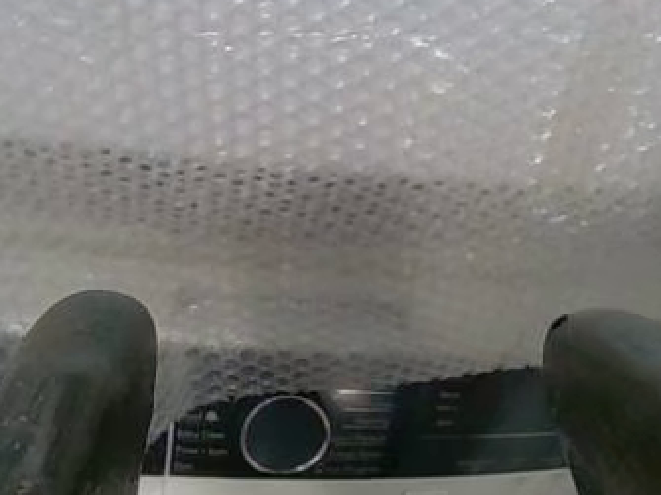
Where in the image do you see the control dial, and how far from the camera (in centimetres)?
(281, 436), 45 centimeters
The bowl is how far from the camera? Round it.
not in the image
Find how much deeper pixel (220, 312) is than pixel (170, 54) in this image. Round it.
~10 centimeters
